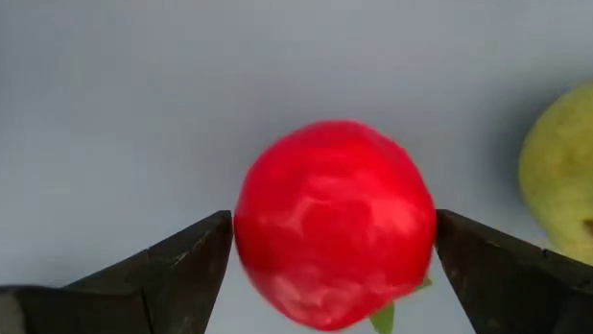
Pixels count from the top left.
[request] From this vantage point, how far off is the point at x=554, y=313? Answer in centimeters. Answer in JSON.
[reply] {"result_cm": 6.0}
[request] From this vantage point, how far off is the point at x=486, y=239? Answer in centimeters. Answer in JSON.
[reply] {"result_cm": 7.8}
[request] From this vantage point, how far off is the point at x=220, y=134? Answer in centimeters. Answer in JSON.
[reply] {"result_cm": 13.2}
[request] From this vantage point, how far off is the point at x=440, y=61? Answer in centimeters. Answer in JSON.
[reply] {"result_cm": 12.6}
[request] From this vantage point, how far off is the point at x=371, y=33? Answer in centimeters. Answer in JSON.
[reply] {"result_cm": 12.3}
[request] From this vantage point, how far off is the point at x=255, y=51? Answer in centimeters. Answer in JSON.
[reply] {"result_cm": 12.4}
